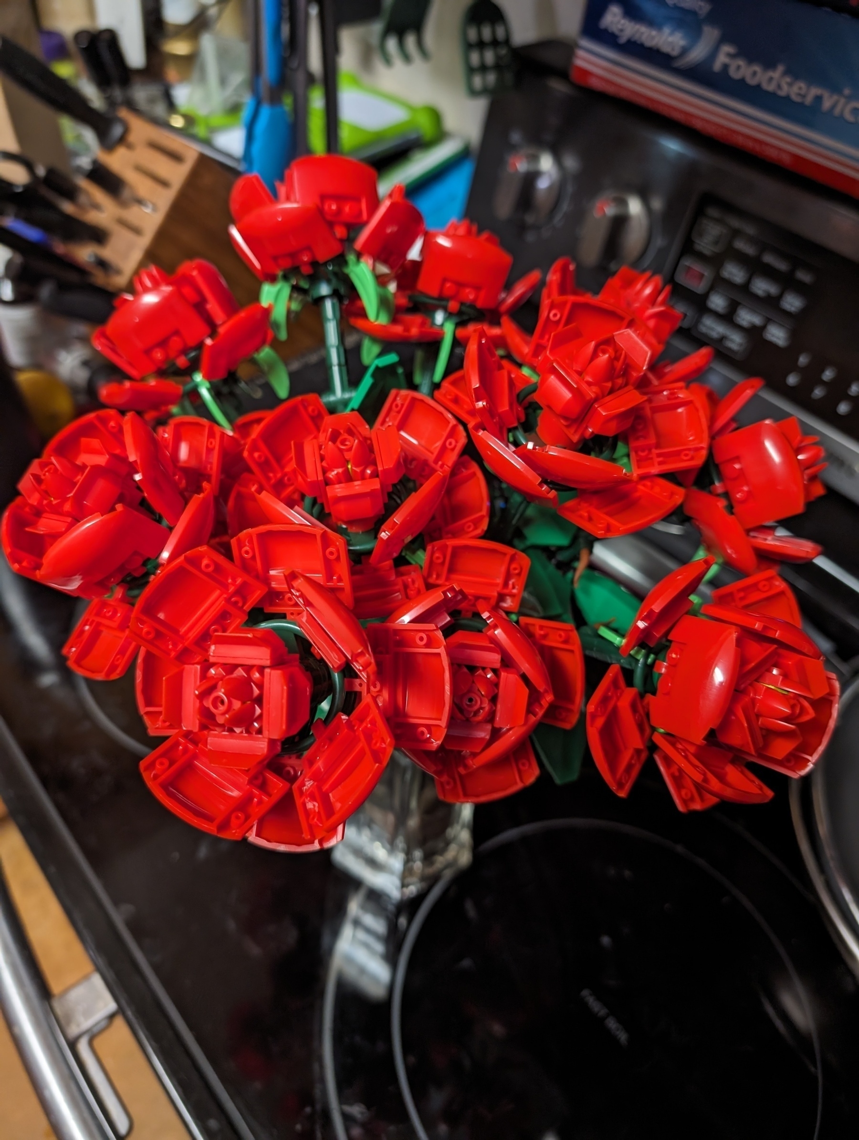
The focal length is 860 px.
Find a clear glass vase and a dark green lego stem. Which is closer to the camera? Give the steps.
Clear glass vase: at (405, 834), depth ≈ 51.2 cm
Dark green lego stem: at (332, 337), depth ≈ 44.4 cm
Comparison: 44.4 < 51.2
Closer: dark green lego stem
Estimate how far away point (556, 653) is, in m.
0.367
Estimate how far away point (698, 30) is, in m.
0.547
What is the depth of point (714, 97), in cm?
56.1
